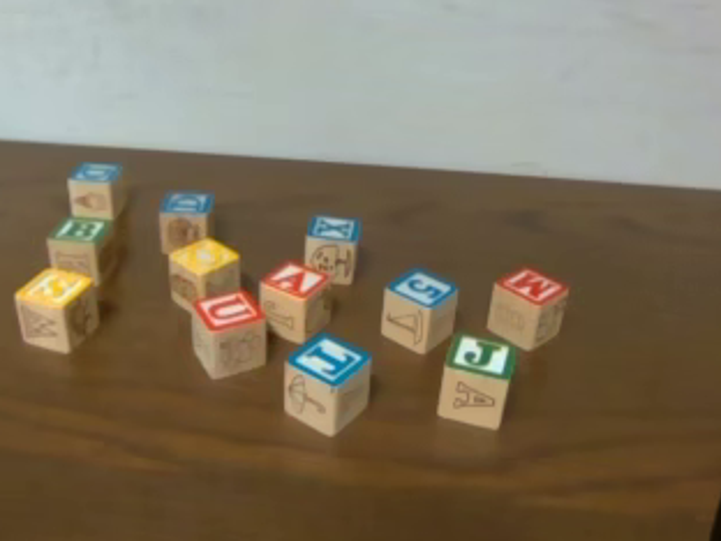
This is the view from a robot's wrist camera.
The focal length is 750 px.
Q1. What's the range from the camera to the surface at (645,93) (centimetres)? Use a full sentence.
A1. The z-distance from the camera to the surface at (645,93) is 58.7 cm.

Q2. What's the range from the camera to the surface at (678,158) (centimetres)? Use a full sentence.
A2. The z-distance from the camera to the surface at (678,158) is 61.3 cm.

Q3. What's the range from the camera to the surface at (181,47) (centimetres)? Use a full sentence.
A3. The z-distance from the camera to the surface at (181,47) is 58.1 cm.

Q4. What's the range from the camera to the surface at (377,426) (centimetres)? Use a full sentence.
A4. The z-distance from the camera to the surface at (377,426) is 35.3 cm.

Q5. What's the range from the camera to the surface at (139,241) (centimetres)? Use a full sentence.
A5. The z-distance from the camera to the surface at (139,241) is 48.7 cm.

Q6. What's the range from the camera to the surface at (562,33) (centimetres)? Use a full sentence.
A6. The z-distance from the camera to the surface at (562,33) is 56.7 cm.

